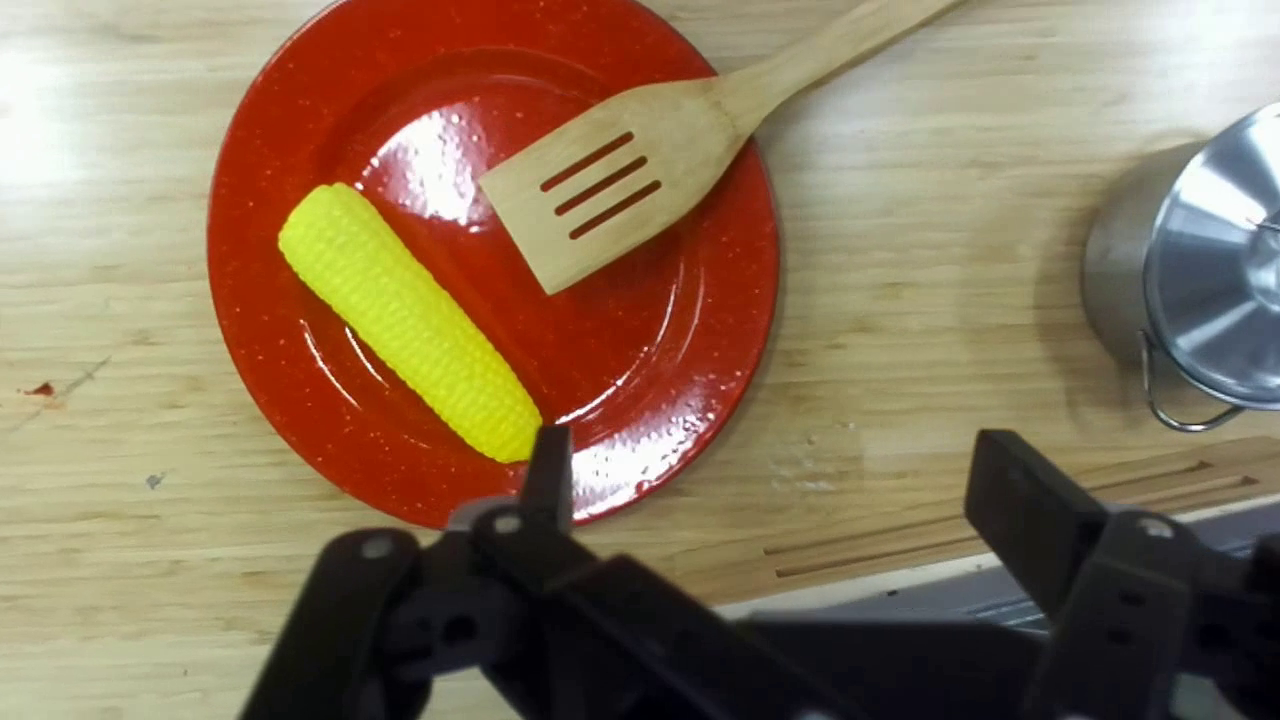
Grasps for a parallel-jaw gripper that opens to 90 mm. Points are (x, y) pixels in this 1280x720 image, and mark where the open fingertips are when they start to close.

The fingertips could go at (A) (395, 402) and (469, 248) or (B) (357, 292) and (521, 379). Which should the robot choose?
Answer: A

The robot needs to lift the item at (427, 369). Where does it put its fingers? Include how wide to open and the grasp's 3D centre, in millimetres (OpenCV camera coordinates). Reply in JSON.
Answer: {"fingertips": [[385, 369], [470, 274]], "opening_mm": 61, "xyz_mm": [-99, -19, 340]}

